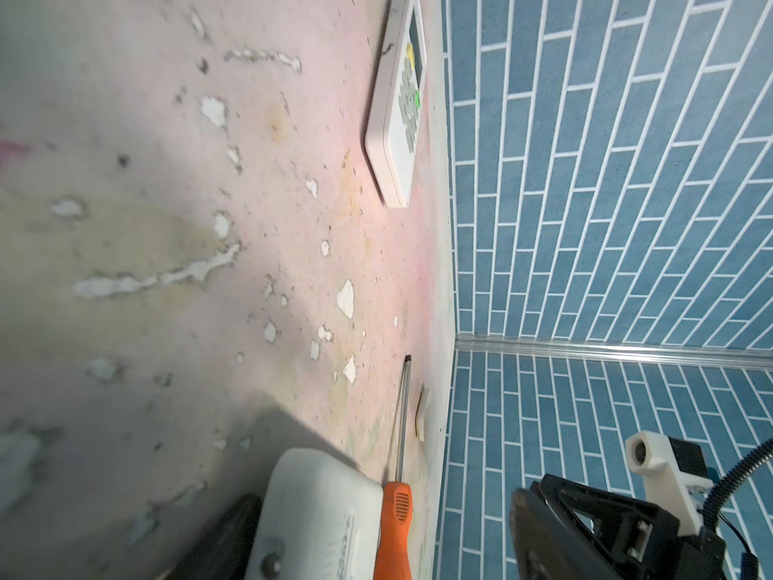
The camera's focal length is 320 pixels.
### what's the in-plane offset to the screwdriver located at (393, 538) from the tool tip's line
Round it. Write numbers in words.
One centimetre right, twelve centimetres down

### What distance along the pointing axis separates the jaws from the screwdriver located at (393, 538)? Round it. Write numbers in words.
Seven centimetres

